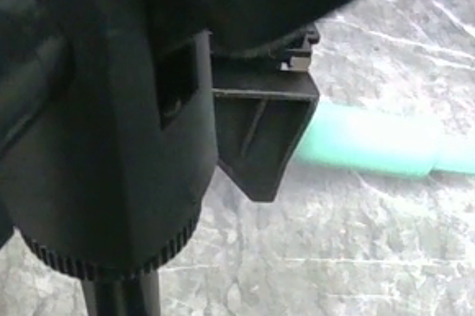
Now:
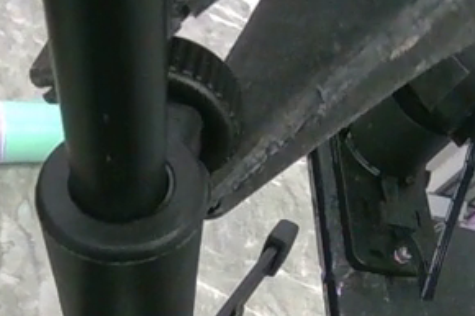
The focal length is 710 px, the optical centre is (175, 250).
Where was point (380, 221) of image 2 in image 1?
out of view
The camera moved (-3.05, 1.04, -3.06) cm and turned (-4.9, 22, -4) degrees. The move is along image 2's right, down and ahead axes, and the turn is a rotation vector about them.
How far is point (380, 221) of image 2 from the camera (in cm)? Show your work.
Match in image 1: out of view, so can't triangulate
Estimated depth ≈ 47.6 cm
